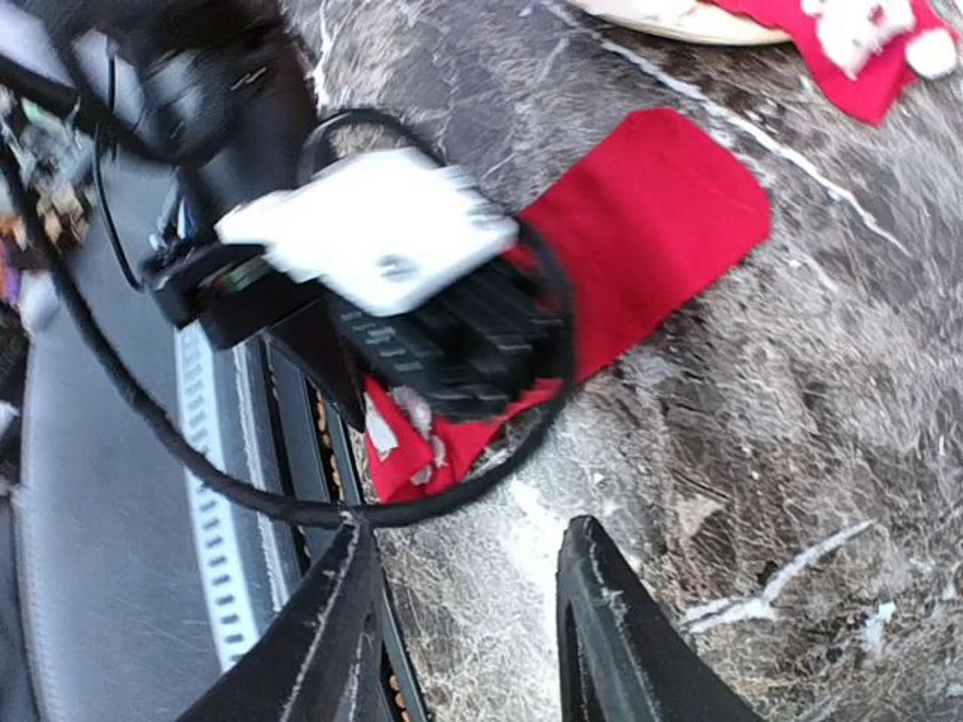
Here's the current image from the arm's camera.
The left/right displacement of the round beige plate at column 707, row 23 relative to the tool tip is 10.5 centimeters right.
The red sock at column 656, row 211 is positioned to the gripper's right.
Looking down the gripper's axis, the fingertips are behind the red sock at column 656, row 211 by 14.0 centimeters.
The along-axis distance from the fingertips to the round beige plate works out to 18.7 centimeters.
